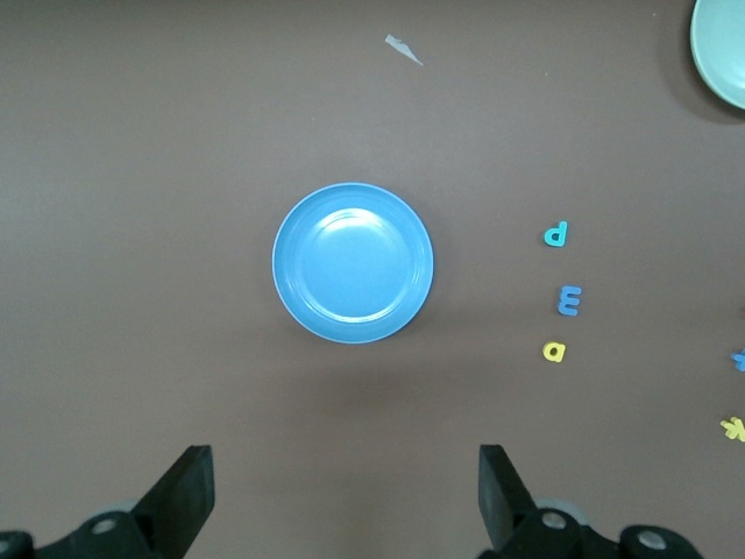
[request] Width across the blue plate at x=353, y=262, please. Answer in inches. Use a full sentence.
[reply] Measured across, the blue plate at x=353, y=262 comes to 7.7 inches.
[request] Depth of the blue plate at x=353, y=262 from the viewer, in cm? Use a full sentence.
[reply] The blue plate at x=353, y=262 lies at roughly 57.1 centimetres from the camera.
